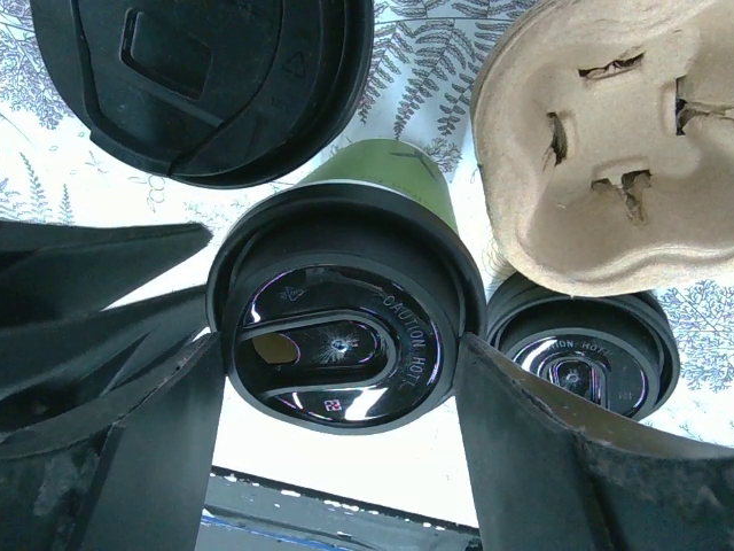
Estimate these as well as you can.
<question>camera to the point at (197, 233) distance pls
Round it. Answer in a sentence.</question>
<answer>From the viewpoint of this photo, the point at (197, 233) is 8 in away.</answer>
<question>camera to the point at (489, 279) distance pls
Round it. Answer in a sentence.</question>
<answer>From the viewpoint of this photo, the point at (489, 279) is 11 in away.</answer>
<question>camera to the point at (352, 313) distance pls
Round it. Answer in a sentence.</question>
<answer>From the viewpoint of this photo, the point at (352, 313) is 5 in away.</answer>
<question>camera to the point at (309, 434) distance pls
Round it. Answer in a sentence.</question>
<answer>From the viewpoint of this photo, the point at (309, 434) is 14 in away.</answer>
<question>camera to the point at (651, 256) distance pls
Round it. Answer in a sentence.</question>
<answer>From the viewpoint of this photo, the point at (651, 256) is 7 in away.</answer>
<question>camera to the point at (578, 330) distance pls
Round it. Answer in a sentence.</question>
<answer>From the viewpoint of this photo, the point at (578, 330) is 9 in away.</answer>
